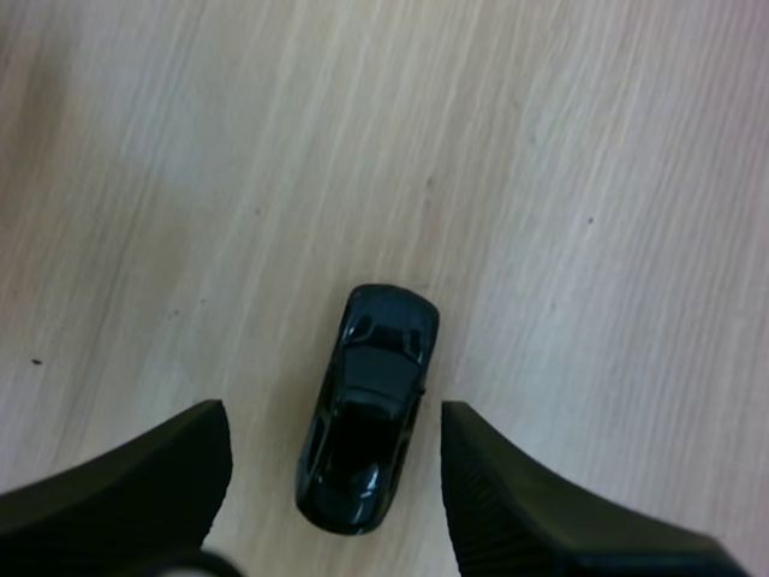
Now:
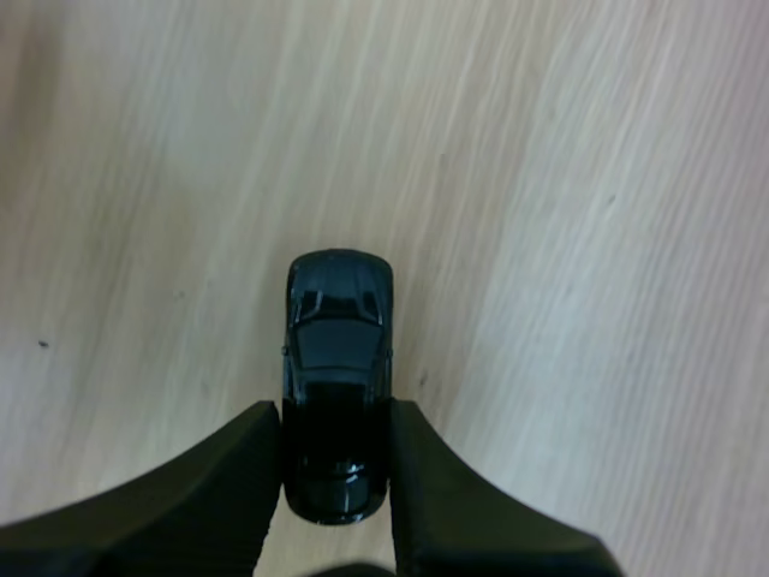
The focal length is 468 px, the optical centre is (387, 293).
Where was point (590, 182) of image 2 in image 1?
[570, 203]
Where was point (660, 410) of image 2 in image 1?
[644, 423]
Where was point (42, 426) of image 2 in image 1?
[32, 444]
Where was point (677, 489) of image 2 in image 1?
[663, 502]
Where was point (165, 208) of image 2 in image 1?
[161, 228]
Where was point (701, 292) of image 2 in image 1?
[678, 308]
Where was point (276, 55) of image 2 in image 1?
[272, 84]
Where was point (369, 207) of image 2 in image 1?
[359, 227]
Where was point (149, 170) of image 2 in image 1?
[147, 191]
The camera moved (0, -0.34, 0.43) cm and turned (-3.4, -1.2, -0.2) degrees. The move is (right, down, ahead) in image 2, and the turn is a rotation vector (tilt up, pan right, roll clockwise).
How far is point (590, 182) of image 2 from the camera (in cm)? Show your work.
In image 1: (570, 203)
Lens distortion: small
Without the rotation = (570, 203) rotated by (3.4, 1.2, 0.2) degrees = (584, 174)
Shift in y = 174 - 182 = -8 px, too small to triangulate
Depth ≈ 14.0 cm
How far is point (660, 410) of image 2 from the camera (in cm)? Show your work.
In image 1: (644, 423)
Lens distortion: small
Without the rotation = (644, 423) rotated by (3.4, 1.2, 0.2) degrees = (653, 396)
Shift in y = 396 - 410 = -14 px
Pixels from centre = 396 - 293 = 103 px
Depth = (focal length · move down - pixels from centre · move ahead) / shift = (468 · (-0.34) - 103 · 0.43) / (-14) = (-159.12 - 44.29) / (-14) = -203.41 / (-14) = 14.5 cm
